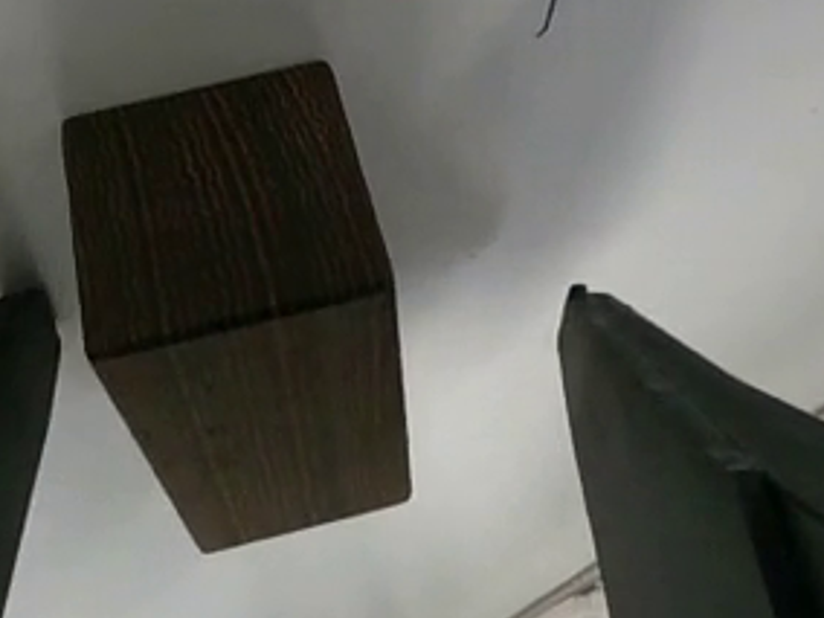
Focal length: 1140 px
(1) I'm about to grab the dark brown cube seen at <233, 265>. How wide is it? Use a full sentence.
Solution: For the dark brown cube seen at <233, 265>, the width is 0.029 metres.
